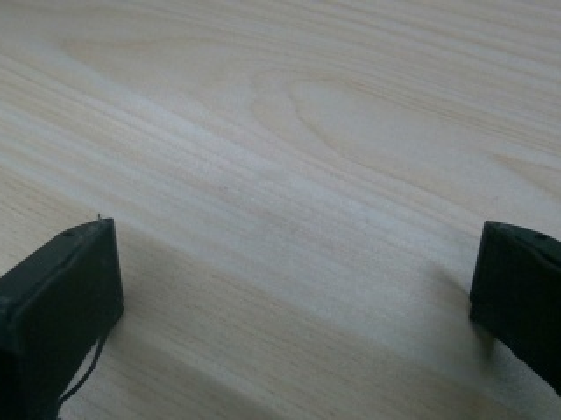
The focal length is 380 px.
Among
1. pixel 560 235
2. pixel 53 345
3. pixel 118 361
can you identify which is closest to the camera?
pixel 53 345

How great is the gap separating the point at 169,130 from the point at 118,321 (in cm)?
6.1

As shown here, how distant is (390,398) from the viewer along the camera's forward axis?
0.291ft

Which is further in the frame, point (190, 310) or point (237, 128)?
point (237, 128)

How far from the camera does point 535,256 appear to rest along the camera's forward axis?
0.230 feet

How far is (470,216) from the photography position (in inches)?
4.41

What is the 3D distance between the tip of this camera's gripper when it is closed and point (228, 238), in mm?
19

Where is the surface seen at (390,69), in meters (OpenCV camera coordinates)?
(0.039, -0.050, 0.137)

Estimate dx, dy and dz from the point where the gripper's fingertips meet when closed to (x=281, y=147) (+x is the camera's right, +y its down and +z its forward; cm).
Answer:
(-0.3, -2.6, 0.7)

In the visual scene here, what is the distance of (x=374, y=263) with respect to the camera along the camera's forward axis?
0.10 m

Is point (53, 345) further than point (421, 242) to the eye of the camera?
No

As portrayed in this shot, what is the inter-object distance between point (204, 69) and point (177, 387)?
0.10 meters

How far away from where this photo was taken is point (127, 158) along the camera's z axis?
0.379 feet

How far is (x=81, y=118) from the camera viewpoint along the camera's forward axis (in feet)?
0.40

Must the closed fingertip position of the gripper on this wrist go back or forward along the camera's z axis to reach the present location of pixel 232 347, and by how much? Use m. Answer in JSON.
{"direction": "back", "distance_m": 0.021}

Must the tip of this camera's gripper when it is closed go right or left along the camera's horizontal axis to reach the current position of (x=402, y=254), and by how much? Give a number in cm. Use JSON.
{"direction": "right", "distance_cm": 3.0}

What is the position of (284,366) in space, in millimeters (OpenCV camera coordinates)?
(1, 37, 90)

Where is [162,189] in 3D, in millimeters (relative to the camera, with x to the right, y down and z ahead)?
(-35, -6, 111)

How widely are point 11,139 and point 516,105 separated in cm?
16.7

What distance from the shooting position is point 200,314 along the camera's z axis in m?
0.10

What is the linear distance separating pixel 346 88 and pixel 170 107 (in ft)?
0.20

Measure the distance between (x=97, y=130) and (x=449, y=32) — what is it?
0.13 meters

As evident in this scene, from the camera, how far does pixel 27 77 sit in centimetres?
12.9

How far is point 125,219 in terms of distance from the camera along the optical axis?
106mm

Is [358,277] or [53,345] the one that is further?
[358,277]

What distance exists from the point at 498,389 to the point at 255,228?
70 mm

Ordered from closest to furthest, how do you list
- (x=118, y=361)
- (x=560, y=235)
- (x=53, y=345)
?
1. (x=53, y=345)
2. (x=118, y=361)
3. (x=560, y=235)
